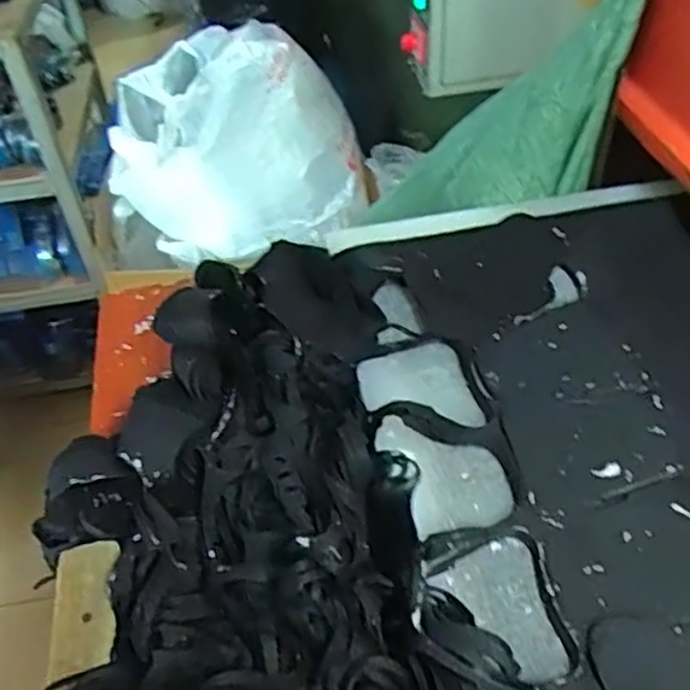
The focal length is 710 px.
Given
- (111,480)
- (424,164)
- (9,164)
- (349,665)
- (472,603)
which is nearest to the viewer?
(349,665)

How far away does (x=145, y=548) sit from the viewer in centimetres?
45.5

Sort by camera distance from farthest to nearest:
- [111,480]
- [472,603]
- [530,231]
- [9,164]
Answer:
[9,164] > [530,231] > [111,480] > [472,603]

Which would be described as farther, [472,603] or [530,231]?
[530,231]

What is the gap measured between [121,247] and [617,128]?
0.986 m

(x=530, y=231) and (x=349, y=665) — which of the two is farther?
(x=530, y=231)

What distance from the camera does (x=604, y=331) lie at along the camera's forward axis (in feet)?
1.960

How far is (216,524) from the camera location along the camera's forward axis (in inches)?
19.02

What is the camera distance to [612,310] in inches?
24.22

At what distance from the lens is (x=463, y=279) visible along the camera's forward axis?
65.3 cm

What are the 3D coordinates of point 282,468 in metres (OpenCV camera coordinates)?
(-0.044, 0.088, 0.507)

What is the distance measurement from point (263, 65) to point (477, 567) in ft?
3.741

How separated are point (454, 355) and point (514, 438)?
0.094 m

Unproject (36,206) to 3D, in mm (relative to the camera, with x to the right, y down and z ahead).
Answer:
(-615, -276, 1429)

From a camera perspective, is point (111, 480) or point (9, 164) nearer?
point (111, 480)

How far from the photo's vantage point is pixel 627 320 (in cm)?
60.1

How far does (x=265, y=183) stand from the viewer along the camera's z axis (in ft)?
4.399

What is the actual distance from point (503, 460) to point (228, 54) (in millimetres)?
1103

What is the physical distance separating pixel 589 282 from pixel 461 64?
0.769m

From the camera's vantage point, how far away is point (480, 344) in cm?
60.2

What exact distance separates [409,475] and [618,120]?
49.1 centimetres

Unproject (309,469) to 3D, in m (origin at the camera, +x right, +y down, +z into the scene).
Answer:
(-0.025, 0.089, 0.511)

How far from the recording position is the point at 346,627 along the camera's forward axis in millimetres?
428
